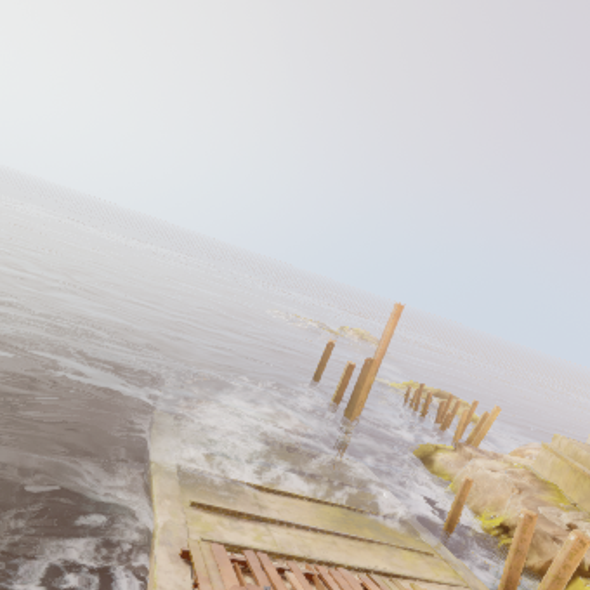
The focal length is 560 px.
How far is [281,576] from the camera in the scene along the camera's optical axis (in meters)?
8.87

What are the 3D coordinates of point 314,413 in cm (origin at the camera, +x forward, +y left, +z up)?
(2536, -89, -566)

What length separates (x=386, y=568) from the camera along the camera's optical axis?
34.2ft

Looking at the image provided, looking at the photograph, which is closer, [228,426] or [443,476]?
[228,426]

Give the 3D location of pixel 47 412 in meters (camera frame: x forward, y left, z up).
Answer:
(15.24, 7.03, -3.39)

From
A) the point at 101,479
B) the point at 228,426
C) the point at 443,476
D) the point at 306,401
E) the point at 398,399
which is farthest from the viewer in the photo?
the point at 398,399

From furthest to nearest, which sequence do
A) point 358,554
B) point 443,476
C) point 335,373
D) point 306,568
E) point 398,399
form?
point 335,373
point 398,399
point 443,476
point 358,554
point 306,568

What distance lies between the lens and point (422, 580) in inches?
413

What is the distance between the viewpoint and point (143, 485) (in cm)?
1213

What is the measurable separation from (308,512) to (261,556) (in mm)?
3346

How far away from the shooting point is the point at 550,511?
14.3 metres

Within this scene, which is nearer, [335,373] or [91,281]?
[335,373]

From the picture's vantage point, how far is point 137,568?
8934 millimetres

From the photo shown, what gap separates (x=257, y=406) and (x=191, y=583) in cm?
1416

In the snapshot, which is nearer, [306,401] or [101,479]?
[101,479]

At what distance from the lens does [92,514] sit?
1043 centimetres

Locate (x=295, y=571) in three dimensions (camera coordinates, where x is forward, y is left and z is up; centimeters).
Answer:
(886, -1, -468)

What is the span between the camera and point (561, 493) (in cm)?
1599

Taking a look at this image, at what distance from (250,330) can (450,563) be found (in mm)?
33786

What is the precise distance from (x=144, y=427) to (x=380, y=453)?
10456 mm

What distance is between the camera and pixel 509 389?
7215 cm

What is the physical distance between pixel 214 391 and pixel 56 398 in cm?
789

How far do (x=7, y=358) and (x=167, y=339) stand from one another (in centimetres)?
1227
